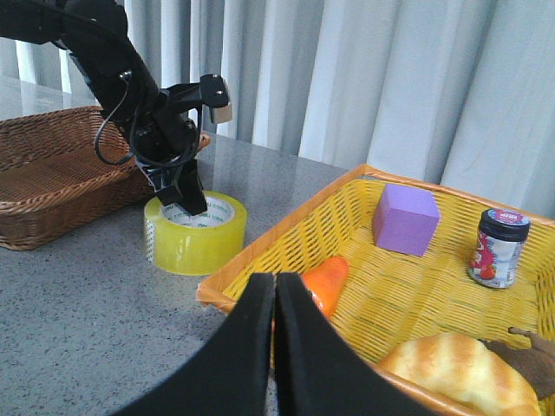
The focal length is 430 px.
How far apart are the spot at pixel column 237, row 152 and the yellow basket at column 260, row 260 in real space, point to point? In millimeters, please. Roughly is fine. Format: JSON -> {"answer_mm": 458}
how far away is the purple cube at column 404, row 218 from the camera in this shot
In millimeters, please. Roughly is fine. Format: JSON -> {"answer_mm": 493}
Please compute the straight-line distance between the spot at pixel column 67, row 72 and the spot at pixel column 178, row 114. In millimeters, please. Roughly is fine. Format: JSON -> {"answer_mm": 741}
What's the distance between the orange carrot at column 323, row 282 and the purple cube at column 404, row 218? In millimeters, please. Roughly is fine. Format: JSON -> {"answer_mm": 163}
Determine whether the tape at column 195, row 233 is located at a distance greater than 200 millimetres from the camera. Format: JSON -> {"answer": true}
Check which of the yellow basket at column 260, row 260 and the spot at pixel column 178, row 114 is farther from the camera. Format: JSON -> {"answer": "spot at pixel column 178, row 114"}
Of the spot at pixel column 67, row 72 and the spot at pixel column 237, row 152, which is a longer way from the camera? Format: JSON -> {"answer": "spot at pixel column 67, row 72"}
The spot at pixel column 449, row 376 — depth? In millimeters, please. Roughly is fine. Format: JSON -> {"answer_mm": 292}
